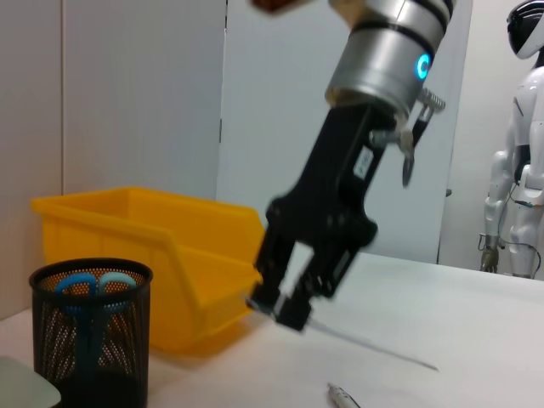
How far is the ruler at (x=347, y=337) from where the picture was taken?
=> 0.540 meters
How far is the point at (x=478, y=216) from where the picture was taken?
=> 2.504 meters
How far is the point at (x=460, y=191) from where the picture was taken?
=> 2.549 meters
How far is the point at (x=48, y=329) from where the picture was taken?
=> 0.343 meters
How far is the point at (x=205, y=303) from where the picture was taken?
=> 0.444 meters
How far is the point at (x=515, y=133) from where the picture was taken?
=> 1.985 meters
